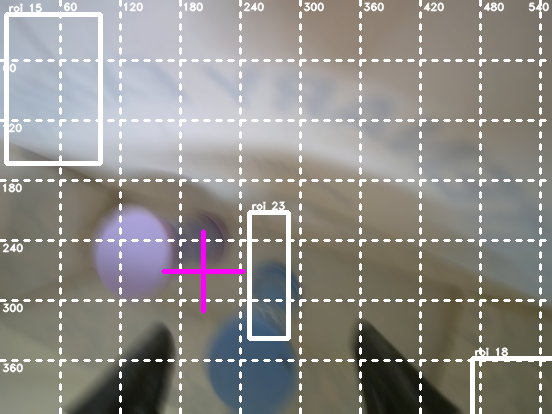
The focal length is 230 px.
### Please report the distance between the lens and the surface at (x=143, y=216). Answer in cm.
About 11.7 centimetres.

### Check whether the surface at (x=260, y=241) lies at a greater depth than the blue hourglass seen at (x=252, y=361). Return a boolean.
True

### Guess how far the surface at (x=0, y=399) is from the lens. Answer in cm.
About 9.1 centimetres.

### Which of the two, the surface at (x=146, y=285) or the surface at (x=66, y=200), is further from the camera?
The surface at (x=66, y=200).

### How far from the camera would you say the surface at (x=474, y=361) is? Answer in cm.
About 15.6 centimetres.

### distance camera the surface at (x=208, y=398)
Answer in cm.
About 13.6 centimetres.

